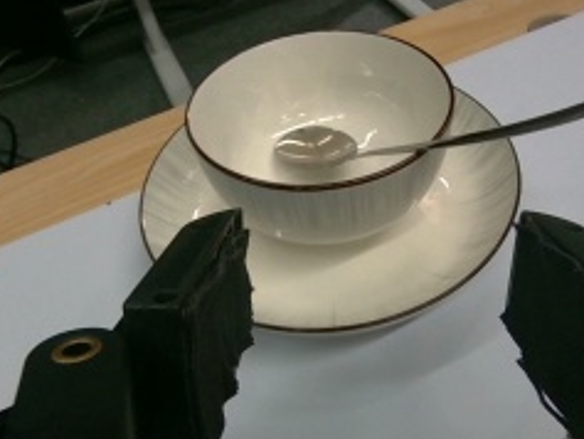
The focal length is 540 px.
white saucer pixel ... <351, 282>
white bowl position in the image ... <321, 124>
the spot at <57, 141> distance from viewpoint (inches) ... 58.2
